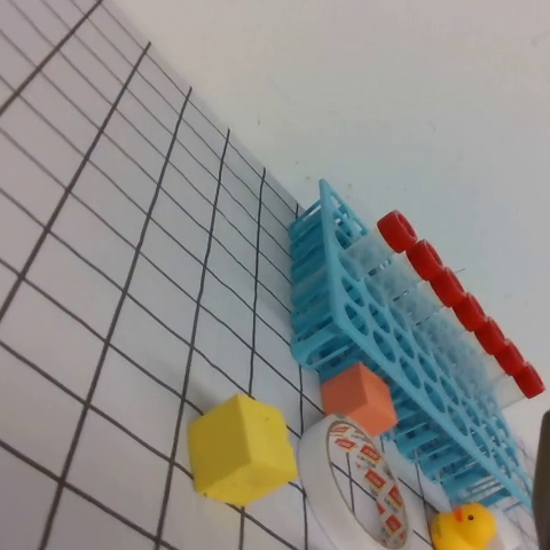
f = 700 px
Question: If a bug swapped left and right in a detector, which object would it wrongly call the right one, the tape roll or the yellow cube @ <242, 457>? Return JSON.
Answer: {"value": "the yellow cube"}

Question: If a cord tied at the lens exactly reached the yellow cube @ <242, 457>, would it be too short for the red cap @ <394, 228>? Return JSON.
Answer: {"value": "yes"}

Question: If the red cap @ <394, 228> is towed to the left on screen, is it being pulled toward the yellow cube @ <242, 457>? Return JSON.
Answer: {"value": "yes"}

Question: Sorting objects by depth in ascending order, with depth measured from the camera, which comes last, the yellow cube @ <242, 457> or the tape roll? Return JSON.
Answer: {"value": "the tape roll"}

Question: If this image were displayed normally, would the red cap @ <394, 228> show up on the right or left half? Return JSON.
Answer: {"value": "right"}

Question: If you read the image row by row starting at the top edge, which of the tape roll or the red cap @ <394, 228> comes up first? Return JSON.
Answer: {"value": "the red cap"}

